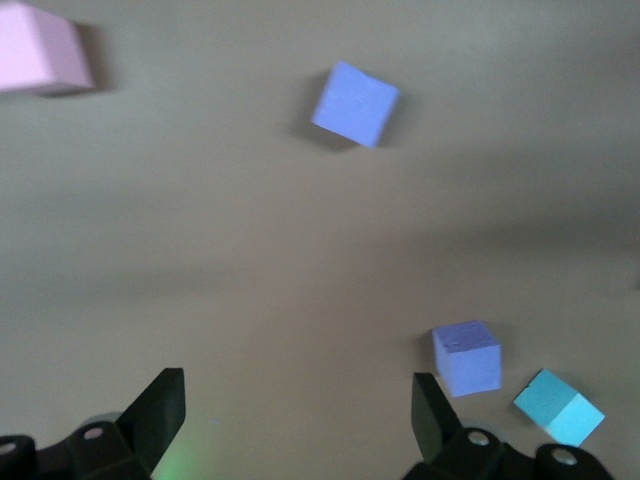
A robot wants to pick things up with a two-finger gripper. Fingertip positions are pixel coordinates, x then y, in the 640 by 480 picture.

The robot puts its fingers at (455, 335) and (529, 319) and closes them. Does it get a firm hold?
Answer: No

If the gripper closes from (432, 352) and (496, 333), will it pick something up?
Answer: Yes

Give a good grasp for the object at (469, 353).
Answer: [[428, 352], [500, 337]]

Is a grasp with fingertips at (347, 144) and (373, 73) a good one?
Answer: Yes

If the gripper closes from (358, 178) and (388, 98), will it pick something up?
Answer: No

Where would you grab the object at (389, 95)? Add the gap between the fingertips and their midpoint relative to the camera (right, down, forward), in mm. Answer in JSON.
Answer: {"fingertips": [[314, 88], [388, 124]], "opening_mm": 81, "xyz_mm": [28, -134, 375]}

